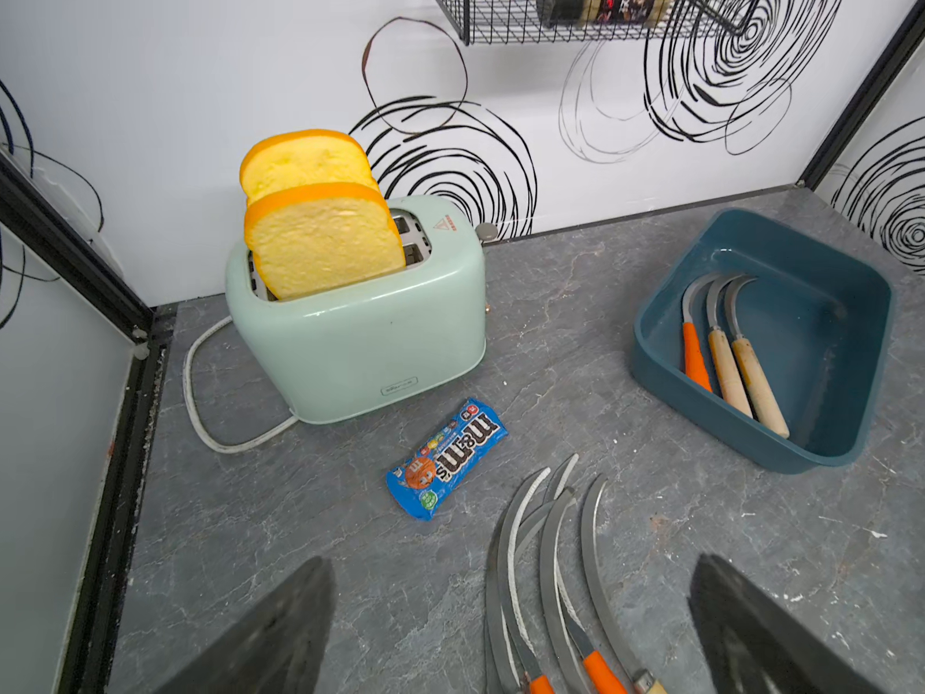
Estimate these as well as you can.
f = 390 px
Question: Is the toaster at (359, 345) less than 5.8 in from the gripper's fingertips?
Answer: no

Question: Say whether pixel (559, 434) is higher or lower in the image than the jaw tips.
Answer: higher

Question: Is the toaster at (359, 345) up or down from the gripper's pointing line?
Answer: down

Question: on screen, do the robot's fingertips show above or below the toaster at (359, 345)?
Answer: below

